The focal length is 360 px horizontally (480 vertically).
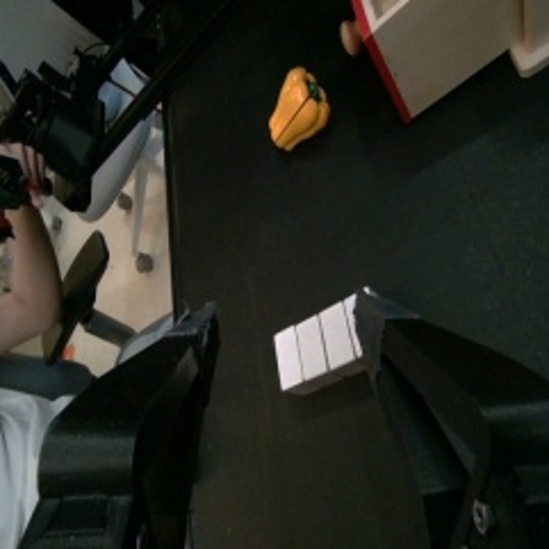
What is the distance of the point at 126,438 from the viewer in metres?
0.071

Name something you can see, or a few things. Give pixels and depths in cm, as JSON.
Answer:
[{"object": "seated person", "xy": [19, 324], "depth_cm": 69.3}, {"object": "white block", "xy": [329, 349], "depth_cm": 30.5}]

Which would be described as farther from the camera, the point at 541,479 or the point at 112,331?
the point at 112,331

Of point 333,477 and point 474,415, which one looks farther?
point 333,477

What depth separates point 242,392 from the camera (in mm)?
396

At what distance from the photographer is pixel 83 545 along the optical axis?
2.55 inches

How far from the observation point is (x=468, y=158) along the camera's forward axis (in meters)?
0.309

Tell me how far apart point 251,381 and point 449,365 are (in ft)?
1.049

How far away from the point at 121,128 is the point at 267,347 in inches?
21.76

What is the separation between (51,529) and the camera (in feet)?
0.218

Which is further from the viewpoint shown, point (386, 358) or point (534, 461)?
point (386, 358)

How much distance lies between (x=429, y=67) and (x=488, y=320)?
0.533 ft

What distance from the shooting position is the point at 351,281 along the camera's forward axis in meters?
0.348

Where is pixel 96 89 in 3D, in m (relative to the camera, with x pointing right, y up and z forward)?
(-0.434, 0.338, 0.866)

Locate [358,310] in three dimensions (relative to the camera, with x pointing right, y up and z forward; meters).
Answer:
(0.033, -0.011, 0.143)

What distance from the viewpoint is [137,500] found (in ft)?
0.237

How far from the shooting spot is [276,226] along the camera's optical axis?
0.421 meters

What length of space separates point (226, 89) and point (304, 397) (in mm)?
373
